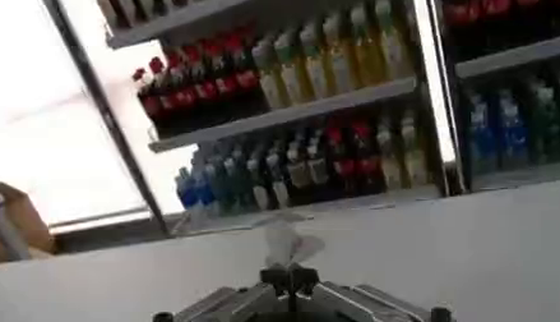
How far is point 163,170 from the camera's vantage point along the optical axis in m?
2.308

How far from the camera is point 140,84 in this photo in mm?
1418

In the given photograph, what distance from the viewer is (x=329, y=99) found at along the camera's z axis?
121.6 cm

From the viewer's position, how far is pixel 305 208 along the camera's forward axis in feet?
4.377

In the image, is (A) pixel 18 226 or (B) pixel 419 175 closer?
(B) pixel 419 175

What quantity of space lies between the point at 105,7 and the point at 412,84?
3.140ft

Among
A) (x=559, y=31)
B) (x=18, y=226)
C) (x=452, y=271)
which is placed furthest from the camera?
(x=18, y=226)

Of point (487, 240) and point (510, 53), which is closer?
point (487, 240)

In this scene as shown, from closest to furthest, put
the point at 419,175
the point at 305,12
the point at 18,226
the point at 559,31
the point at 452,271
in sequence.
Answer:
the point at 452,271 → the point at 559,31 → the point at 419,175 → the point at 305,12 → the point at 18,226

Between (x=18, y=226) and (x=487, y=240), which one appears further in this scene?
(x=18, y=226)

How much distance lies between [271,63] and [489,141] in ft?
2.097

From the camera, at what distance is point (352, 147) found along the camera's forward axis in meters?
1.277

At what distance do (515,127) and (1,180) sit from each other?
293.3cm

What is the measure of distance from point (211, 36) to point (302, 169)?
62.1 cm

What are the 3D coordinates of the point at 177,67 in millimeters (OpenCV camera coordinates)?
(-323, -295, 1356)

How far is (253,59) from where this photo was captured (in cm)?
127.7

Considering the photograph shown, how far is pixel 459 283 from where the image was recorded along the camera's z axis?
13.75 inches

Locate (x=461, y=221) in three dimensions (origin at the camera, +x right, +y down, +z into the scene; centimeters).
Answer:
(18.2, 6.1, 42.1)

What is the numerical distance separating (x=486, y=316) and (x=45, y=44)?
2422mm

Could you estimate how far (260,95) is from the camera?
52.29 inches

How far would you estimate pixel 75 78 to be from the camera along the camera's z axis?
222.8 centimetres

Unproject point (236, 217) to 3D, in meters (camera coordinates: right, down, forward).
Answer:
(-0.149, 0.196, 1.448)

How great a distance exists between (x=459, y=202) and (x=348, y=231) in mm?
123
